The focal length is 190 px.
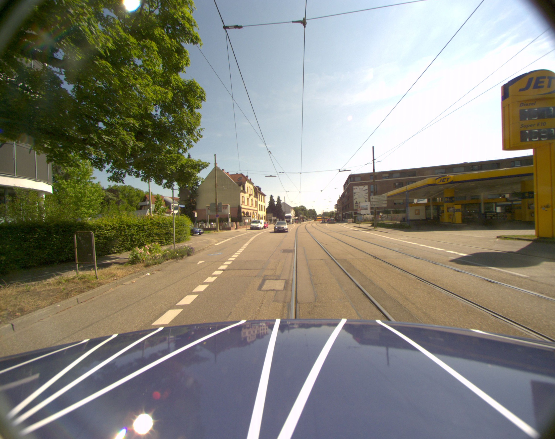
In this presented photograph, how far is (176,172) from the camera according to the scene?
827 cm

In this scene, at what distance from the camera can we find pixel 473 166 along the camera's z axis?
6044 centimetres

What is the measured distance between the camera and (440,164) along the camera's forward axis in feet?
206

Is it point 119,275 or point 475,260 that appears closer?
point 119,275

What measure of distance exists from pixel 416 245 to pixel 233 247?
35.1ft

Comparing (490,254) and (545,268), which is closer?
(545,268)

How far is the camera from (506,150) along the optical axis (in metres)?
9.67

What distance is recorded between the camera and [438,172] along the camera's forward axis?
6313 cm

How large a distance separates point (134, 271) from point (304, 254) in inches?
257

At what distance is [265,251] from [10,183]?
15.9 meters

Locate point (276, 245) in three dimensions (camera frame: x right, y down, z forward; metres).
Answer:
(-0.12, 1.52, 12.32)

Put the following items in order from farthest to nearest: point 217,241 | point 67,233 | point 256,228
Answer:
point 256,228 → point 217,241 → point 67,233

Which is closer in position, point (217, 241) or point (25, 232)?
point (25, 232)

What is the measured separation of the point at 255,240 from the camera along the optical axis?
16.5m

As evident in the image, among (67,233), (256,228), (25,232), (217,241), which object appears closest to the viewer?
(25,232)

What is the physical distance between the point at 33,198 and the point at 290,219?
207 ft

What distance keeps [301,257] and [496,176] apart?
77.1 ft

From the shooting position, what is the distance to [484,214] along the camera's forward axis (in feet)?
107

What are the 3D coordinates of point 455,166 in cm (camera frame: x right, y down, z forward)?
(5588, -1727, 6166)

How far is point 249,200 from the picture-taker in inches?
2206

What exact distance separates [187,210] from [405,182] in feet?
226

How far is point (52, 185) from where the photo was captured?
1687 cm

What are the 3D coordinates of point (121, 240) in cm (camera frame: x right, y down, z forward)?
(-797, 97, 991)
